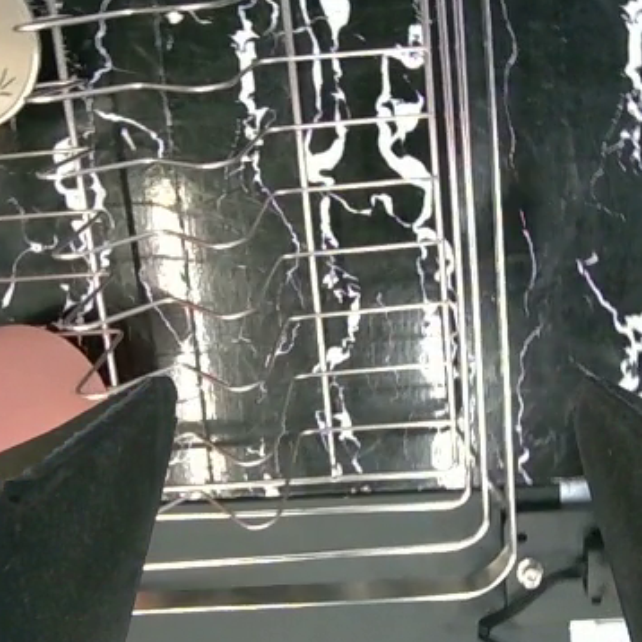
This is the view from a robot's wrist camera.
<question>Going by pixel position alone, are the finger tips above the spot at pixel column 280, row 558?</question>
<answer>yes</answer>
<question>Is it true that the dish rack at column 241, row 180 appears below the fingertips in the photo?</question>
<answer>no</answer>
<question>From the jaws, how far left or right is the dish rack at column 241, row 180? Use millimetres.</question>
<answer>left by 69</answer>
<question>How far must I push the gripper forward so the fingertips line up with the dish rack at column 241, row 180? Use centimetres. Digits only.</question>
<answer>20.0</answer>
